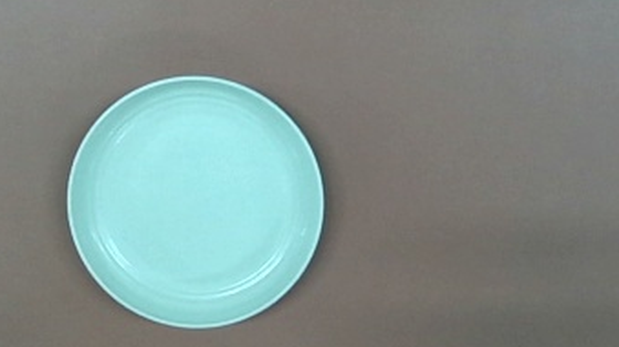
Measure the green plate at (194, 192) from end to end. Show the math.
Real span ≈ 19.9 cm
Edges: (68, 202), (324, 202)
Span in the image = 324 - 68 = 256 px
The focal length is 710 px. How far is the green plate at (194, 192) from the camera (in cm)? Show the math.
Depth = focal length · real span / span in the image = 710 · 19.9 / 256 = 55.2 cm
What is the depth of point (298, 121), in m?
0.560
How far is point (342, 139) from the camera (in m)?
0.562
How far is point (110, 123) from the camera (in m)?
0.545
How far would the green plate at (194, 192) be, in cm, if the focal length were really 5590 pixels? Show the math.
Depth = focal length · real span / span in the image = 5590 · 19.9 / 256 = 434.5 cm
